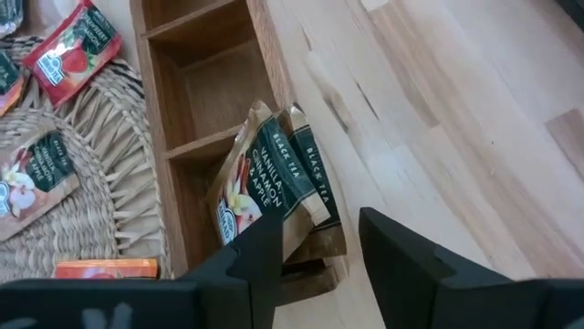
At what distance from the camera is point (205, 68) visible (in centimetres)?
20.9

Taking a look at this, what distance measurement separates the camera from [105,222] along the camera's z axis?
0.200 m

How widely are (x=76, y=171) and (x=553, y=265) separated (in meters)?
0.302

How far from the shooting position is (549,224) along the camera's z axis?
6.09 inches

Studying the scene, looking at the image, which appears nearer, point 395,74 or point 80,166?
point 395,74

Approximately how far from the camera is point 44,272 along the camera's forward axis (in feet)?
0.657

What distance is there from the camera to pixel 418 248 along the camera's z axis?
7.3cm

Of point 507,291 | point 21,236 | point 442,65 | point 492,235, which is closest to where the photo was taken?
point 507,291

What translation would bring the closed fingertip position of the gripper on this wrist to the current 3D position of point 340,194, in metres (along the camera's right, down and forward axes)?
(0.018, -0.002, 0.070)

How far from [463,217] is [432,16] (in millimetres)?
129

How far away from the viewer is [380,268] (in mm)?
86

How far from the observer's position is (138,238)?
19.2 centimetres

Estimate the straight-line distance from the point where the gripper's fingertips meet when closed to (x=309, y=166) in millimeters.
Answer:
21

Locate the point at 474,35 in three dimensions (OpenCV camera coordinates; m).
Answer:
(0.113, -0.082, 0.184)

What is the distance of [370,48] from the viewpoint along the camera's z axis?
196 mm

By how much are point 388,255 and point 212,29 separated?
173 millimetres

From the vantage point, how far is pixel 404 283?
0.235 feet

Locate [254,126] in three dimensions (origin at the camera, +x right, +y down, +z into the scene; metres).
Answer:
(-0.017, -0.018, 0.133)

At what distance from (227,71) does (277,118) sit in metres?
0.093

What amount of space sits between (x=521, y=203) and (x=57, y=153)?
0.304 meters

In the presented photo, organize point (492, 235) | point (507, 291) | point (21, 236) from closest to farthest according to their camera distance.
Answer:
1. point (507, 291)
2. point (492, 235)
3. point (21, 236)

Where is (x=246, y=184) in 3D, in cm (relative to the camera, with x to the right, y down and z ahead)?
(-2.1, 0.8, 13.2)

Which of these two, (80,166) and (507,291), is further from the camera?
(80,166)

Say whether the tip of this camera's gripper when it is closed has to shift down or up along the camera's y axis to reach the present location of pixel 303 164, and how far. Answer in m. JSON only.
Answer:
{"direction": "up", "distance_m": 0.019}

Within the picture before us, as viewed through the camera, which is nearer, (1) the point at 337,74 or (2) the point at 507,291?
(2) the point at 507,291

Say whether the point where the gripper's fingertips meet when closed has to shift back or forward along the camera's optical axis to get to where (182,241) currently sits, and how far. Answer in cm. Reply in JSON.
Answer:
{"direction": "forward", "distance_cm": 3.3}

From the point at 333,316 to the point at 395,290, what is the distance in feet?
0.335
